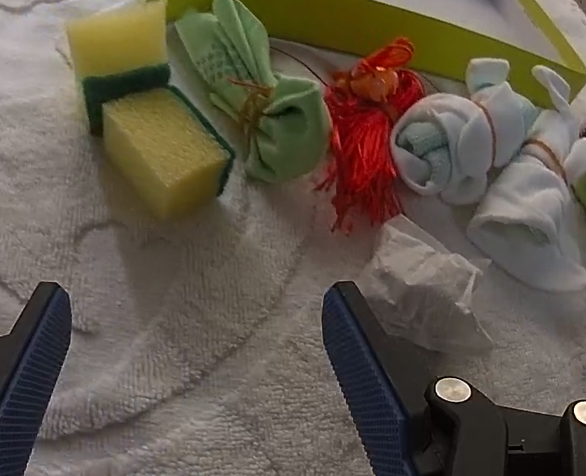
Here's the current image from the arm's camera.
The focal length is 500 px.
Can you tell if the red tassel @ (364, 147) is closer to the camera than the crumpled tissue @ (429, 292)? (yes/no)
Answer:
No
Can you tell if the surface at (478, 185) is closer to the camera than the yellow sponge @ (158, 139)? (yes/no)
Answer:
No
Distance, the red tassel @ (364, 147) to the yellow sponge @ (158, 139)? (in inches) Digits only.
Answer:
3.1
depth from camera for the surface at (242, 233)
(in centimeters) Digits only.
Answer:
16.7
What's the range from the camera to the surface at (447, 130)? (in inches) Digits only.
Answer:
7.5
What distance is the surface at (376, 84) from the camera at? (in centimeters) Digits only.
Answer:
19.5
